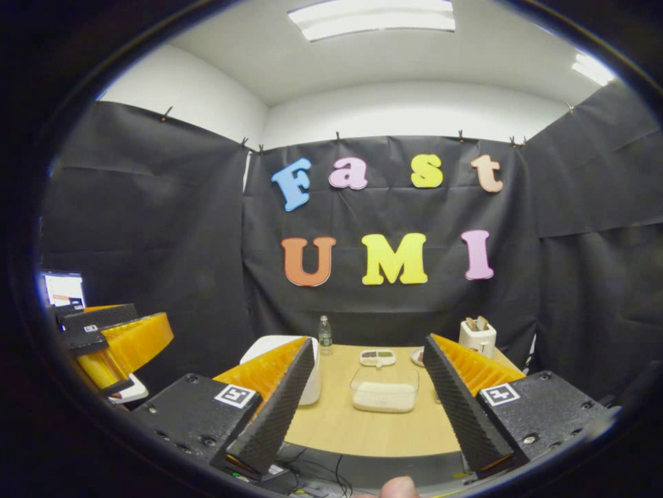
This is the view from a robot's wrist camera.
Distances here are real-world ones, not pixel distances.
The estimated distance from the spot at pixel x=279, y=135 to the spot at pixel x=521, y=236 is 7.1 feet.
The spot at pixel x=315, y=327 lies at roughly 4.0 feet from the camera.
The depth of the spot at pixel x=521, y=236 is 3.2 feet.
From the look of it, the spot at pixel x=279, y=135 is 5.9 feet from the camera.
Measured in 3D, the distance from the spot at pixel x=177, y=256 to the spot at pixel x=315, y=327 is 3.1 feet.
